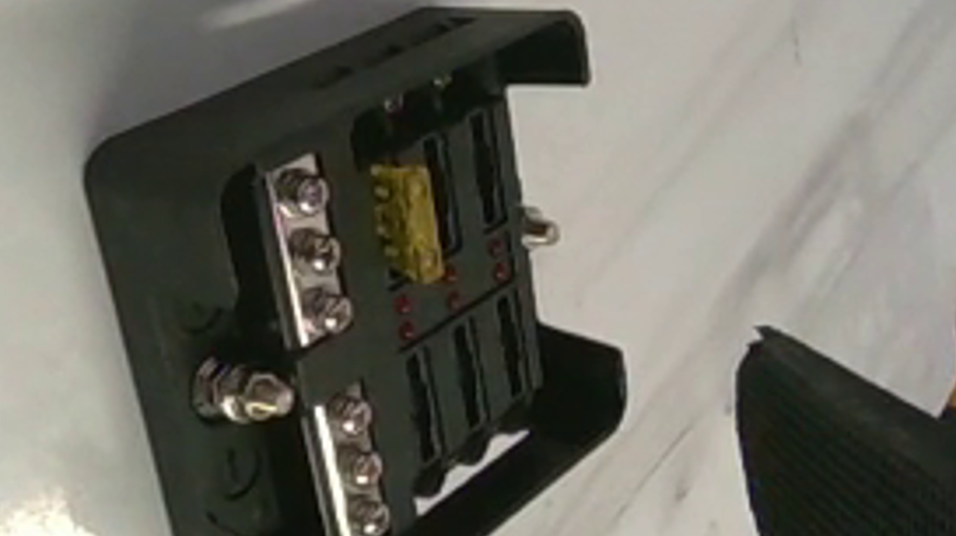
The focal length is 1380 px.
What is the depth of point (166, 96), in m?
0.22
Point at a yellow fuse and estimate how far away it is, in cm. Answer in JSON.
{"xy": [400, 187], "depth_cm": 21.9}
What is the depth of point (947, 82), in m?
0.44
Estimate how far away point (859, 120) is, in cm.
40.2
